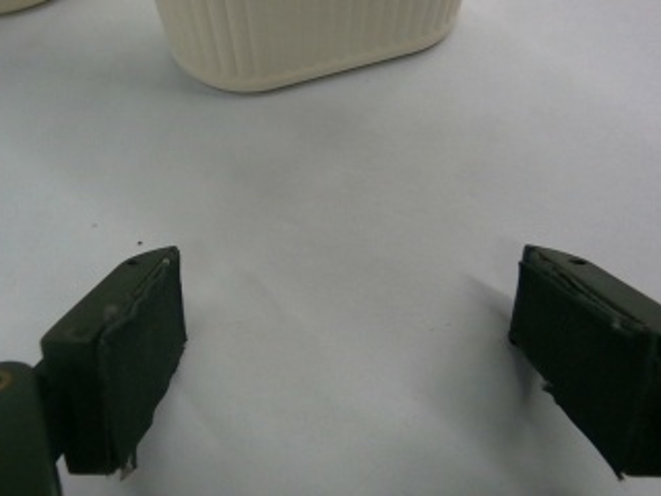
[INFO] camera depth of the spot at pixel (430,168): 5.0 inches
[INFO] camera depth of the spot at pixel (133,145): 5.0 inches
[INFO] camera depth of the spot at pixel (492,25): 6.1 inches
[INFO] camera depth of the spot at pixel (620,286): 2.9 inches
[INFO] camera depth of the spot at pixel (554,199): 4.8 inches
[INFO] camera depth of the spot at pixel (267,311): 4.2 inches
